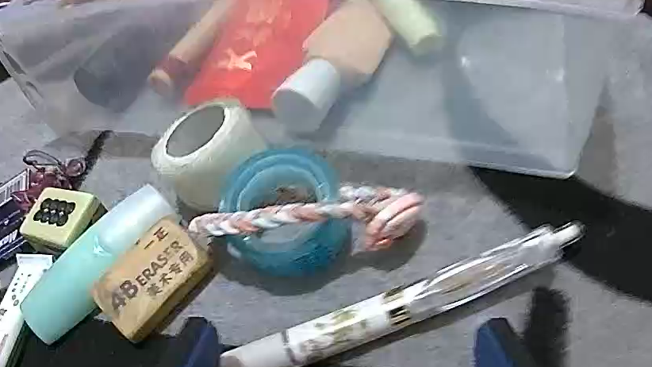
Suppose the red envelope gets packed so it sits right over the eraser. In the photo, does the red envelope move right or left?
Left

Compared with the mint tube, which side edge of the frame is the red envelope farther from, right or left?
Left

To keep a tool well away from the mint tube, on which side of the white tape roll should it wait, left or right in the image?
Right

If someone accidentally deleted half the image and the eraser vanished, which half went, left or right?
Left

